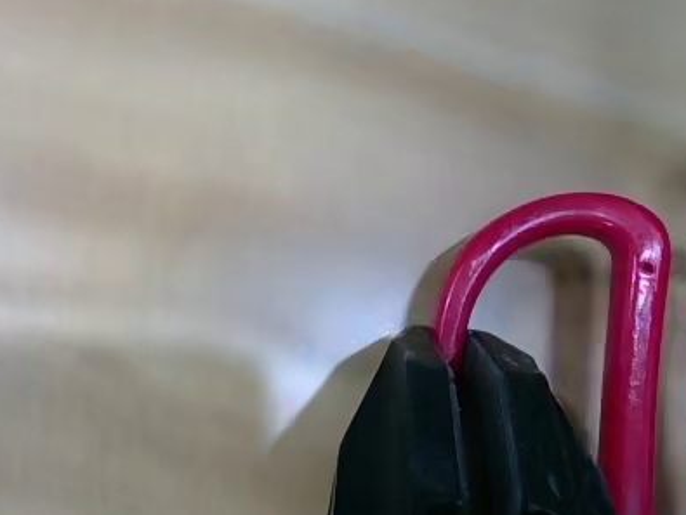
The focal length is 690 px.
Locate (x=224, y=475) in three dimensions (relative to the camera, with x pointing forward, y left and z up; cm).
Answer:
(11.7, 2.0, -3.8)

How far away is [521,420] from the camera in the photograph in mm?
88

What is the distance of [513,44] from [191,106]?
0.067 m

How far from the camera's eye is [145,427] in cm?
11.9

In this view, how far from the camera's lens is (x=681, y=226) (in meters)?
0.136

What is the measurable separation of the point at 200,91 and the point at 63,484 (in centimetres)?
7.7

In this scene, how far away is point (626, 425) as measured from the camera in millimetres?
108

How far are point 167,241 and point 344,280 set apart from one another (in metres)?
0.033

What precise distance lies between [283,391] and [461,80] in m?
0.073

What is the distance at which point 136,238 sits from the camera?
0.426 ft

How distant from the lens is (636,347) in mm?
111

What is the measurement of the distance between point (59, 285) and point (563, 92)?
10.6cm

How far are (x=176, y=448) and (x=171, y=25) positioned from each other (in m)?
0.083

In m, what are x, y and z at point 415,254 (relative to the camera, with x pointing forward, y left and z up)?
(0.131, -0.014, 0.000)

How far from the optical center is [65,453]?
11.7 cm

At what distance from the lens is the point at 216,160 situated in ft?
0.444

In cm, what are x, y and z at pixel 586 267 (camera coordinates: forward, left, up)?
(13.6, -4.9, -0.2)

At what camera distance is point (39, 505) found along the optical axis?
0.115m
